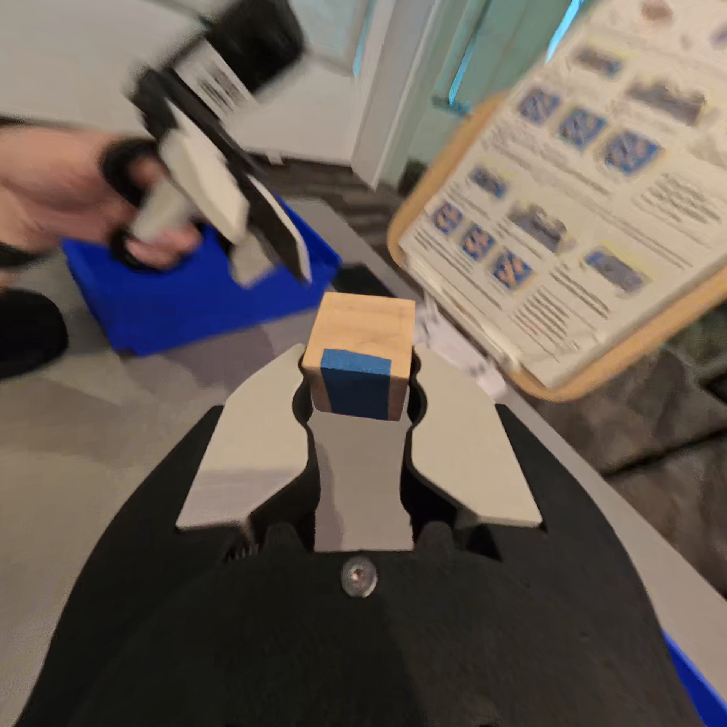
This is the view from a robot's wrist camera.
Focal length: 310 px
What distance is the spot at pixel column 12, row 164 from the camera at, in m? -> 0.175
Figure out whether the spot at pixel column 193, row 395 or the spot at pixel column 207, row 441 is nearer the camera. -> spot at pixel column 207, row 441
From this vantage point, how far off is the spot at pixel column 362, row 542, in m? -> 0.315
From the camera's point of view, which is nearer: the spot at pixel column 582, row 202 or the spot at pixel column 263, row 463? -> spot at pixel column 263, row 463
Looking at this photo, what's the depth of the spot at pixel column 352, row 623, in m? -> 0.045
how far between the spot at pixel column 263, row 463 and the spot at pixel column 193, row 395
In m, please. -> 0.329
